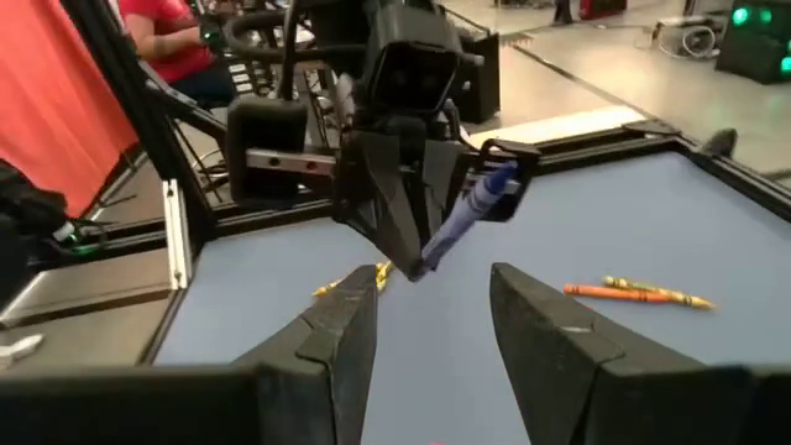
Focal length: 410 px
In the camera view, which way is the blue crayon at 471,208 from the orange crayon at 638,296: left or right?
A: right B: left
B
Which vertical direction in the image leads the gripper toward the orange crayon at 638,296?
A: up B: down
B
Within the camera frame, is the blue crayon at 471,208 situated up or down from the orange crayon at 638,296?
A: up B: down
A
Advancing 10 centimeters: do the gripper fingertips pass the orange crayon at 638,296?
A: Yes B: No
B
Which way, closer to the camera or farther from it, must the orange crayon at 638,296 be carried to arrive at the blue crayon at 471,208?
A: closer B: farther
A
